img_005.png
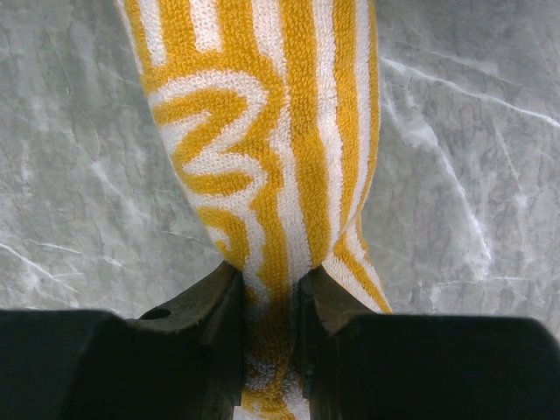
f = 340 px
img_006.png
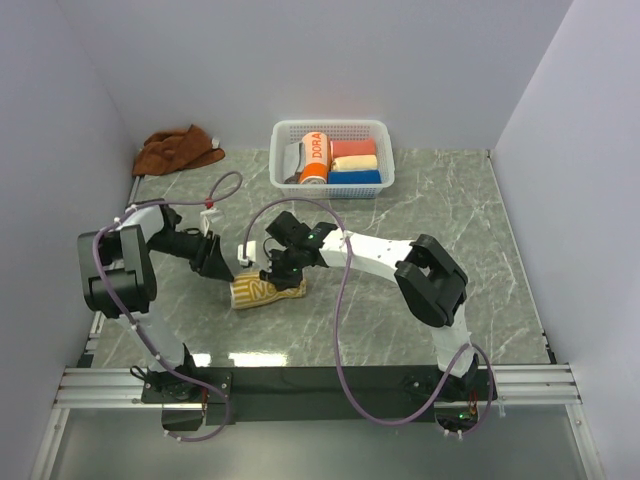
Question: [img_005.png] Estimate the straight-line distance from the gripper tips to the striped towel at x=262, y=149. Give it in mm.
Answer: Estimated at 61mm.

